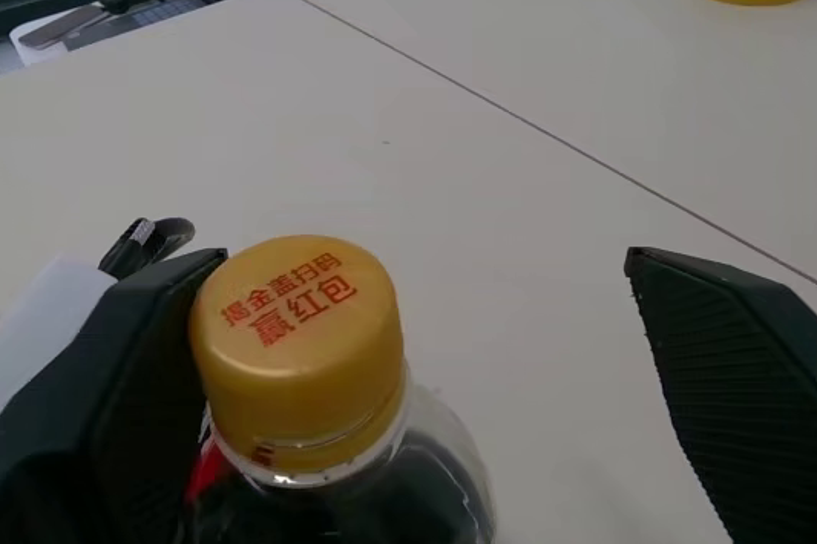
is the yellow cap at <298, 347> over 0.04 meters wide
no
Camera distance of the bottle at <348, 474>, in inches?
3.4 inches.
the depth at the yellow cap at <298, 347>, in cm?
I'd estimate 7.4 centimeters.
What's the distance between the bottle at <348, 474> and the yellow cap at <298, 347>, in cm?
About 2.5 centimeters.
